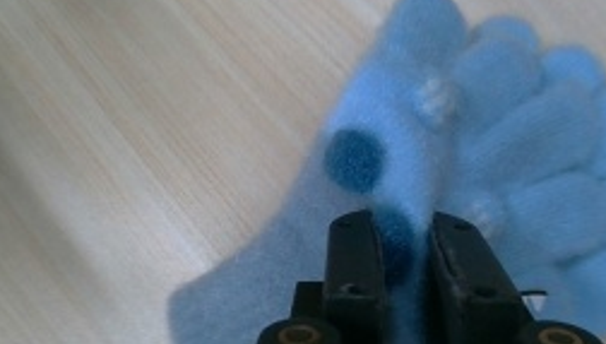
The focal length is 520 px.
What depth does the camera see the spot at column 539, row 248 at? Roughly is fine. 10 cm
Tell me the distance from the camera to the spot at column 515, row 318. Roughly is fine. 6 cm
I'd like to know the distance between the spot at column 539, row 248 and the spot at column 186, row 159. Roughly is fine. 11 cm
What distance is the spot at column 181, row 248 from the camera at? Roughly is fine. 16 cm
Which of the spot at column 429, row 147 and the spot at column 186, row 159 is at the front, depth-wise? the spot at column 429, row 147
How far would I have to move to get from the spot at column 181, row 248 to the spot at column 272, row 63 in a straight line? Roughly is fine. 6 cm
